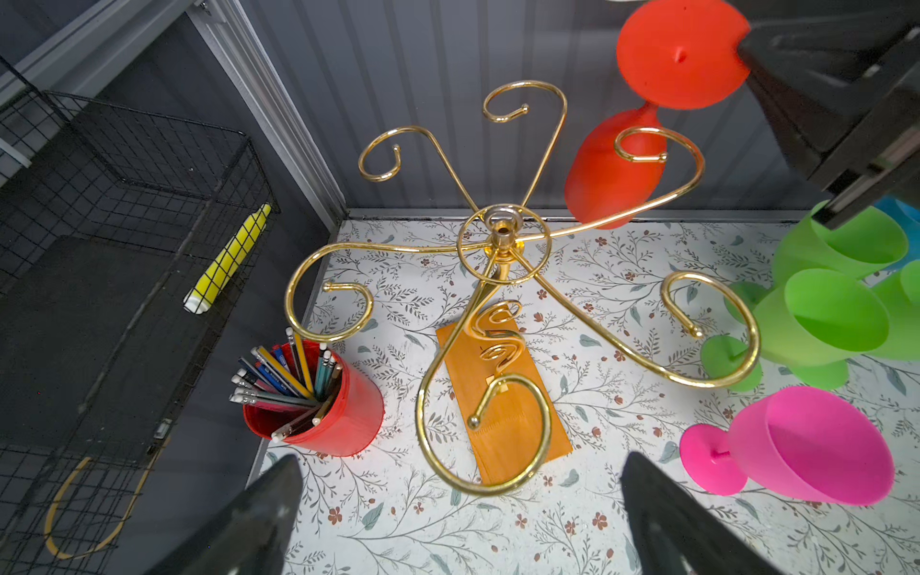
Since the rack @ x=81, y=192 won't move, the red pencil pot @ x=346, y=432 must go to the left in the image to meet it.
Toward the rack @ x=81, y=192, the red pencil pot @ x=346, y=432 must move in the image in this vertical direction: up.
